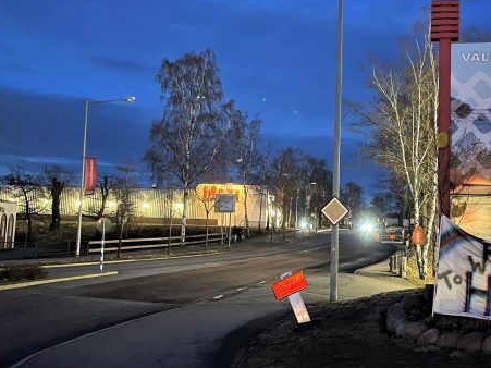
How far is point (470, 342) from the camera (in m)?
7.215
